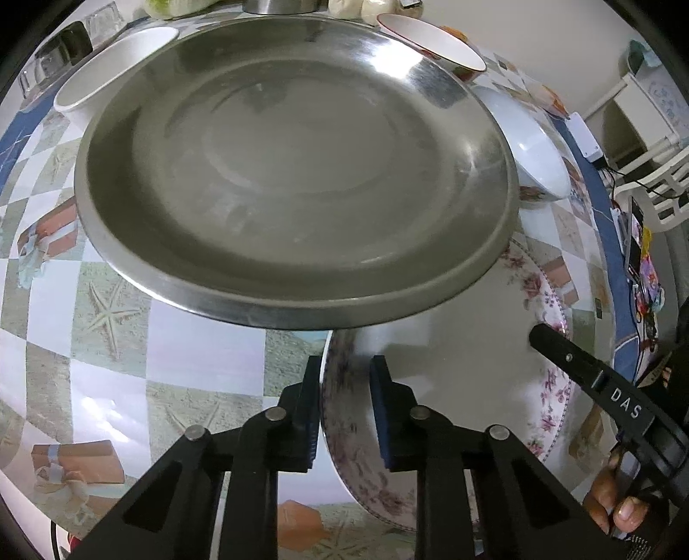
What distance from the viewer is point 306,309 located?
0.071m

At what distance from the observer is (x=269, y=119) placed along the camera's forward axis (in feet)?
0.403

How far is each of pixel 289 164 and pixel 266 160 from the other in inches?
0.48

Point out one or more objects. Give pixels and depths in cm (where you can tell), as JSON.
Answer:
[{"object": "smaller red-rimmed bowl", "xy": [430, 38]}, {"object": "large steel plate", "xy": [293, 163], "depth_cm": 12.0}, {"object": "white bowl", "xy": [112, 60]}]

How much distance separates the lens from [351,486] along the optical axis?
0.095 meters

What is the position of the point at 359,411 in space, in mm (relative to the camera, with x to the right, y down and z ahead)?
(8, 56, 120)

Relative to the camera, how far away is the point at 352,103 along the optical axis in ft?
0.455

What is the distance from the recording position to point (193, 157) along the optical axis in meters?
0.108

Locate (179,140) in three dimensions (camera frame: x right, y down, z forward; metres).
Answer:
(-0.091, -0.086, 0.106)

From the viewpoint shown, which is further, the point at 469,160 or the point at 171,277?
the point at 469,160

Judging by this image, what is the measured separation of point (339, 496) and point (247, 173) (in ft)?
0.577

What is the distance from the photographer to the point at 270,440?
67 millimetres

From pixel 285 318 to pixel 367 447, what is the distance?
0.283 feet

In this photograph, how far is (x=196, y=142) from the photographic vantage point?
110 mm

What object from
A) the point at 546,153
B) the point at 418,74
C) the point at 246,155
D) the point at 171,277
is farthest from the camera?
the point at 546,153

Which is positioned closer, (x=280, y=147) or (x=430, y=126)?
(x=280, y=147)

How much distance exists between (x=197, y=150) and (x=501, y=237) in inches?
6.11

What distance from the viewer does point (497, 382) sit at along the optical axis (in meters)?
0.142
